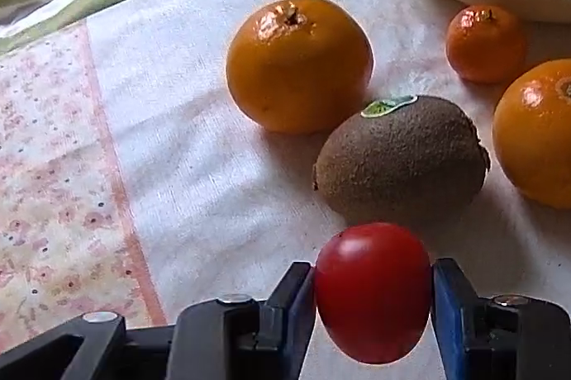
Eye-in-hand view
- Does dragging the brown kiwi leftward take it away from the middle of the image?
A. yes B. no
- B.
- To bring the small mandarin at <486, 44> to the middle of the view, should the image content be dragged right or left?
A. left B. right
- A.
